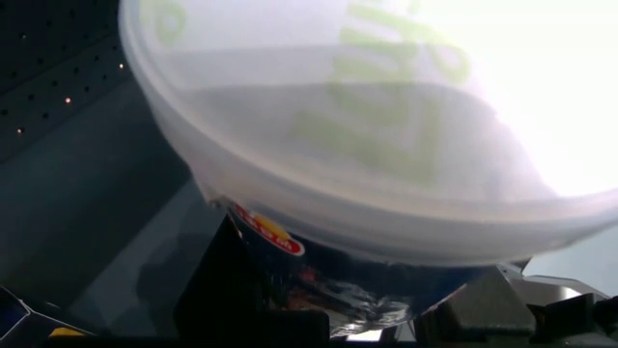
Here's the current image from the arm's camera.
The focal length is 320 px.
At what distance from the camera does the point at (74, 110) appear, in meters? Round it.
0.33 m
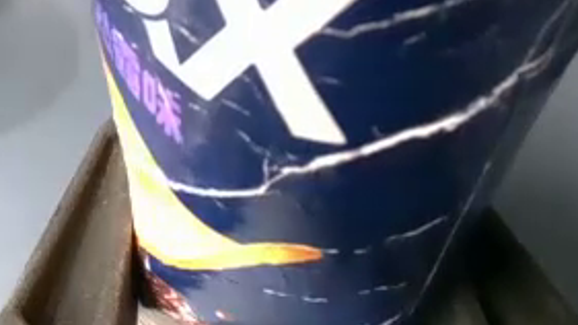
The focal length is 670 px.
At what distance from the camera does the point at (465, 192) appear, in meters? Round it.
0.07 m
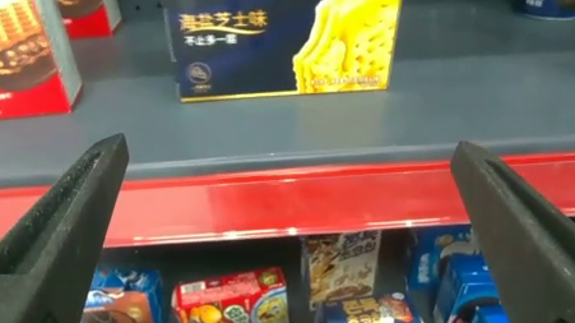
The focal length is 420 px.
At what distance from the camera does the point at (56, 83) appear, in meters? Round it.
0.29 m
